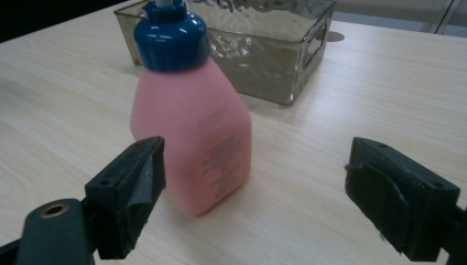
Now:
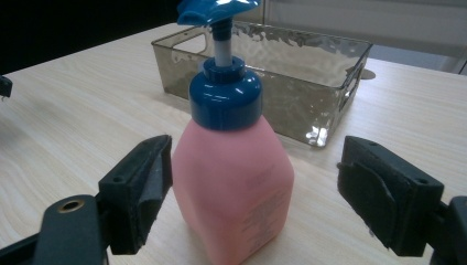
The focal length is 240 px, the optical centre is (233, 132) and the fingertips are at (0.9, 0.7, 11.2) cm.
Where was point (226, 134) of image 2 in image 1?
[174, 75]
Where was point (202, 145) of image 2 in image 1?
[153, 89]
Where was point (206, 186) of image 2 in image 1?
[161, 128]
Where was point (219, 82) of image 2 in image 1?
[162, 22]
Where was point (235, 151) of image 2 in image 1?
[184, 92]
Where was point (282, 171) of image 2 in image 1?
[236, 114]
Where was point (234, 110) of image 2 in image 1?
[179, 50]
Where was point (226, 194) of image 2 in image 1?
[180, 135]
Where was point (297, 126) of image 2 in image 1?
[263, 86]
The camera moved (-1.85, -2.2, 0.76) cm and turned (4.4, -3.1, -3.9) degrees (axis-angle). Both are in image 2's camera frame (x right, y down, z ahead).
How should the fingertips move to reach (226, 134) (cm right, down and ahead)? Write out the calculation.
Match in image 1: (174, 75)
Lens distortion: small
With the camera's turn undone = (174, 75) rotated by (-4.4, 3.1, 3.9) degrees = (192, 91)
Shift in y = 91 − 134 = -43 px
Pixels from centre = 91 − 132 = -41 px
Depth = (focal length × move down − pixels from centre × move ahead) / shift = (240 × (-2.2) − (-41) × 0.76) / (-43) = (-528 − (-31.16)) / (-43) = -496.84 / (-43) = 11.6 cm
Right of the camera = (x − centre x) × depth / focal length = (226 − 233) × 11.6 / 240 = -0.3 cm
Down from the camera = (y − centre y) × depth / focal length = (134 − 132) × 11.6 / 240 = 0.1 cm
From the fingertips = (right, down, depth) − fingertips = (-0.3, 0.1, 11.6) − (0.9, 0.7, 11.2) = (-1.2, -0.6, 0.4) cm
Between the fingers? maybe
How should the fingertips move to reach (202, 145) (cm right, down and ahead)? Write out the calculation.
Match in image 1: (153, 89)
Lens distortion: small
With the camera's turn undone = (153, 89) rotated by (-4.4, 3.1, 3.9) degrees = (170, 104)
Shift in y = 104 − 145 = -41 px
Pixels from centre = 104 − 132 = -28 px
Depth = (focal length × move down − pixels from centre × move ahead) / shift = (240 × (-2.2) − (-28) × 0.76) / (-41) = (-528 − (-21.28)) / (-41) = -506.72 / (-41) = 12.4 cm
Right of the camera = (x − centre x) × depth / focal length = (202 − 233) × 12.4 / 240 = -1.6 cm
Down from the camera = (y − centre y) × depth / focal length = (145 − 132) × 12.4 / 240 = 0.7 cm
From the fingertips = (right, down, depth) − fingertips = (-1.6, 0.7, 12.4) − (0.9, 0.7, 11.2) = (-2.5, 0.0, 1.2) cm
Between the fingers? maybe
